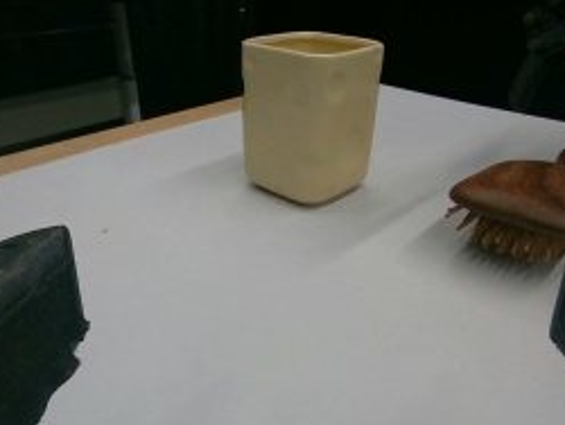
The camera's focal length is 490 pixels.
Would choosing the cream square cup be an error if the request was for whichever of the cream square cup and the brown wooden hairbrush is further right in the image?
yes
Would moving the gripper leftward in the image take it from the brown wooden hairbrush toward the cream square cup?
yes
